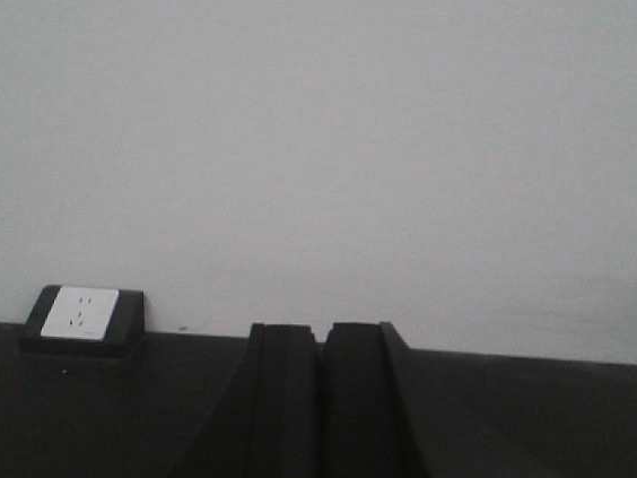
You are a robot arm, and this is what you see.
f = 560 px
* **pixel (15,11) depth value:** 74 cm
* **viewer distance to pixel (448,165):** 79 cm
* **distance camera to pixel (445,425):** 8 cm
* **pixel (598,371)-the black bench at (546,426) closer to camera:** the black bench at (546,426)
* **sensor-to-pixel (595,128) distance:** 77 cm
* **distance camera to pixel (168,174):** 79 cm
